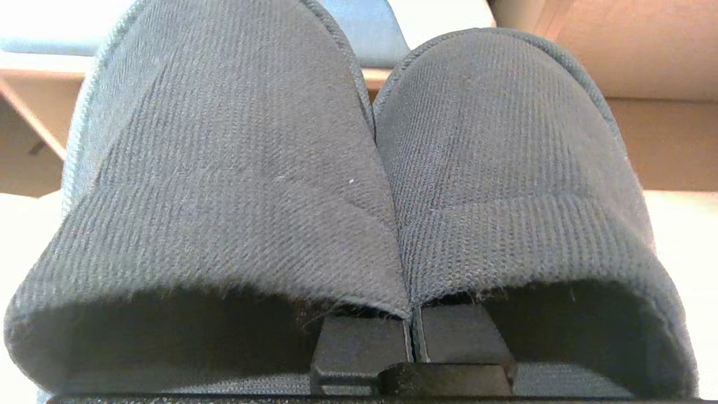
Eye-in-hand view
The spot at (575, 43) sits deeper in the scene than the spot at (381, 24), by 21.2 inches.
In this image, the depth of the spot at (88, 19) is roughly 19.7 inches.
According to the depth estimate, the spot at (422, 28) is 18.9 inches from the camera.
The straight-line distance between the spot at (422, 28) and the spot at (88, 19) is 18.2 inches.
